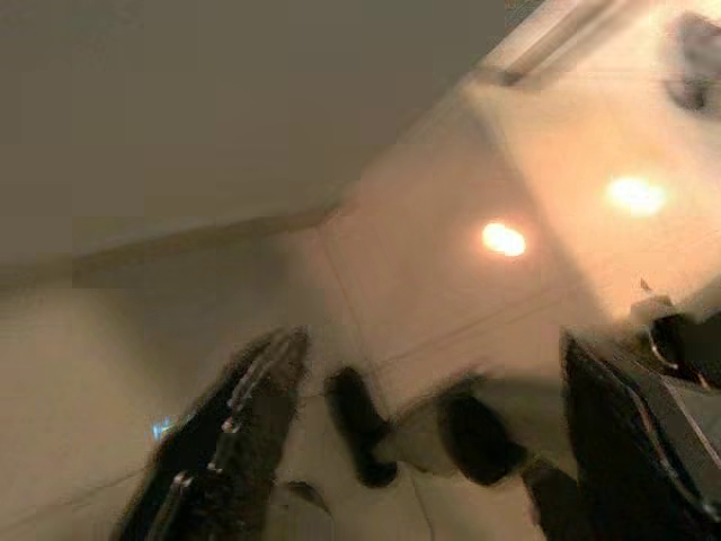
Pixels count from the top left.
Relative to the camera, the point at (x=421, y=171) sits at a depth of 95.1 centimetres.
Relative to the camera, the point at (x=338, y=294) sits at a depth of 79.4 centimetres.
Relative to the camera, the point at (x=398, y=357) sits at a depth of 80.6 centimetres.
Relative to the camera, the point at (x=231, y=466) sits at a depth of 7.2 centimetres.
Relative to the camera, the point at (x=637, y=459) sits at a depth of 7.3 centimetres.
Relative to the camera, the point at (x=383, y=377) sits at a depth of 78.1 centimetres.
The real-world distance between the point at (x=606, y=249) and the point at (x=398, y=357) is approximately 55.1 centimetres.
